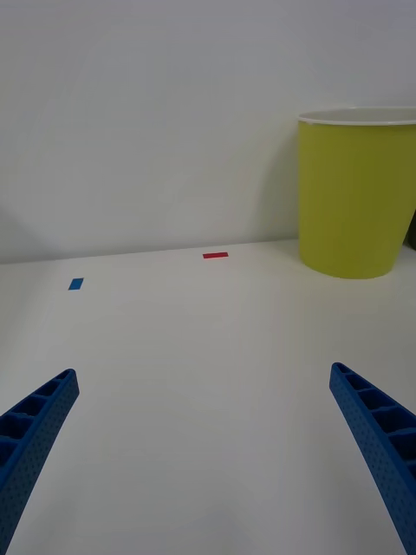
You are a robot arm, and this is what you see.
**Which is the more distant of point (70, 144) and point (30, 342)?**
point (70, 144)

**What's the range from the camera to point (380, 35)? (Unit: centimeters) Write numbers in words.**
fifty-three centimetres

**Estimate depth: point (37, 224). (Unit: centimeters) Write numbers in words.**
sixty-two centimetres

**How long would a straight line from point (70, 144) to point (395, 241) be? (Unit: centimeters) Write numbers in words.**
fifty-three centimetres

